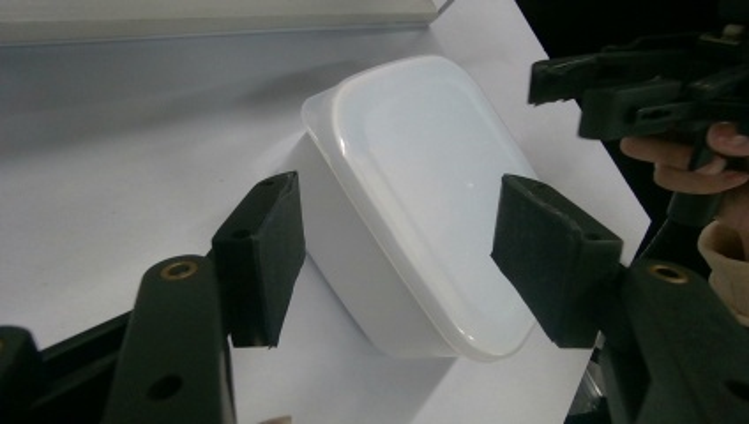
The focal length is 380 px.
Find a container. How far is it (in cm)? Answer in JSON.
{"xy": [408, 147], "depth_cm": 15.4}
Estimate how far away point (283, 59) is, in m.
0.22
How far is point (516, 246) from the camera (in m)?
0.10
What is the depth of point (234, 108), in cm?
18.7
